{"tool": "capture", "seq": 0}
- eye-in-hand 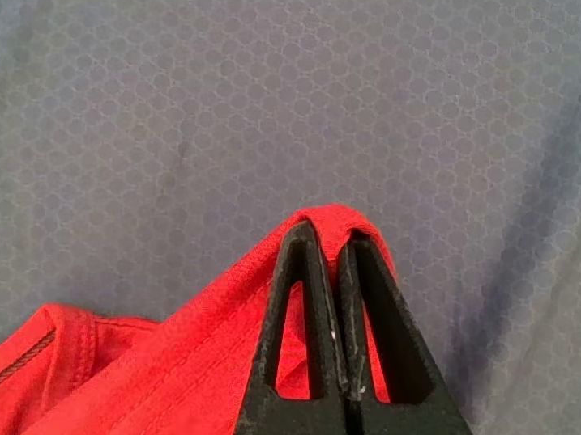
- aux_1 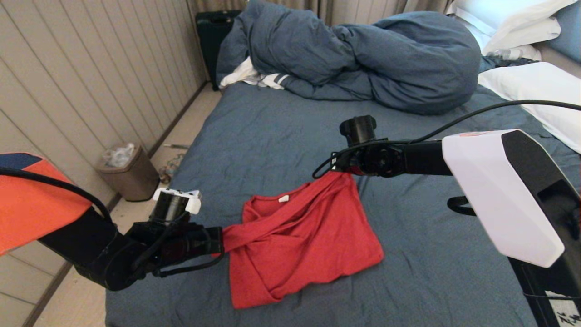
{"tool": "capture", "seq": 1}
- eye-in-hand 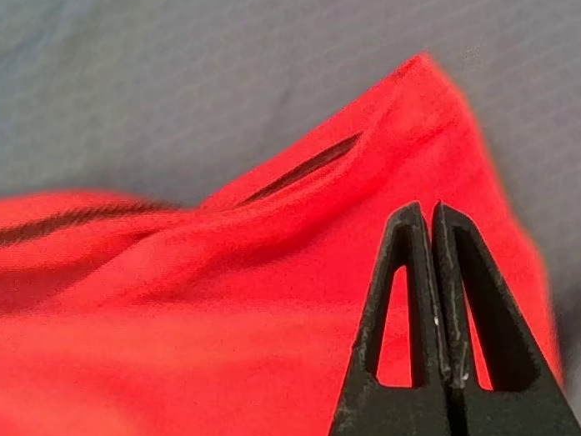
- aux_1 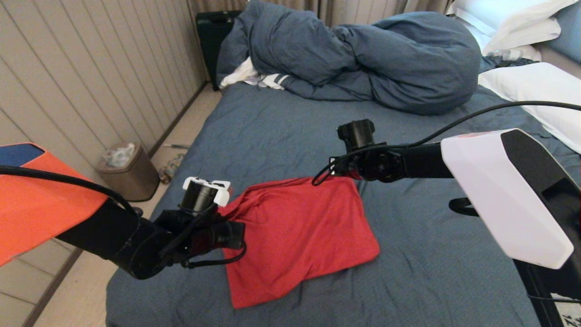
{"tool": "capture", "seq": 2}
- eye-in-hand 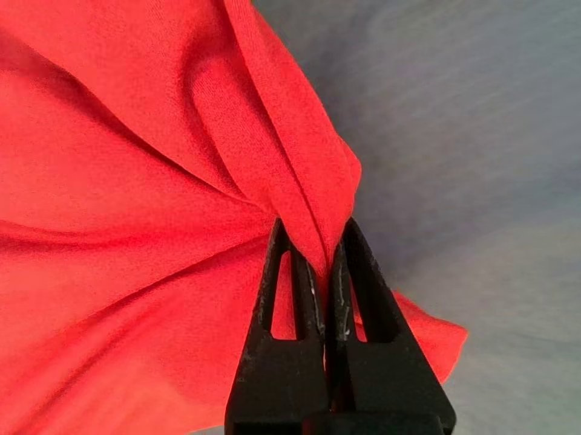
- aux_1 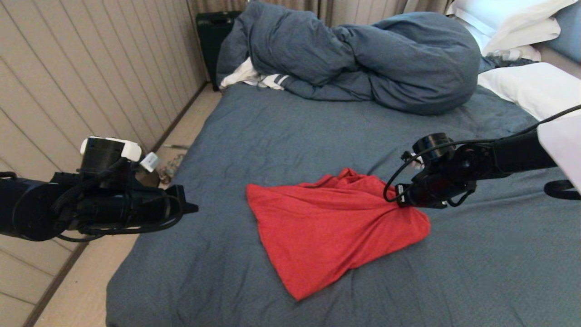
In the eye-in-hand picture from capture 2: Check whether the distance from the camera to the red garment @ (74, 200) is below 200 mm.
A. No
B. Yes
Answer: B
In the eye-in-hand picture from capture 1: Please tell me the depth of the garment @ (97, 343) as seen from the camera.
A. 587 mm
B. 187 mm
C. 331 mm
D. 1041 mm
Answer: B
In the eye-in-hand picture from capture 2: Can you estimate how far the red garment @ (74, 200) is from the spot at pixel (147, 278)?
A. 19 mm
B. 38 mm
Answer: B
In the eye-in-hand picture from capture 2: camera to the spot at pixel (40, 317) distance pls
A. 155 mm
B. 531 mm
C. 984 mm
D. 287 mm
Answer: A
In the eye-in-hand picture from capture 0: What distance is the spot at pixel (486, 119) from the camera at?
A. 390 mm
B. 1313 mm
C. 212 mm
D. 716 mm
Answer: C
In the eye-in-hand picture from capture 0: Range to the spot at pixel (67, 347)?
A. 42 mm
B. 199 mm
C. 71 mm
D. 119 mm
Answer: B
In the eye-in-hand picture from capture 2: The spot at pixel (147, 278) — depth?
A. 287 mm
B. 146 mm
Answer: B
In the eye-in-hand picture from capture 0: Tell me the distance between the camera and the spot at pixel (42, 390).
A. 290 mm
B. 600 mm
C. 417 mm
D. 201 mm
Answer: D
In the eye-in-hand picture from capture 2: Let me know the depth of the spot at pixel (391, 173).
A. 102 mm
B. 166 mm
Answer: B
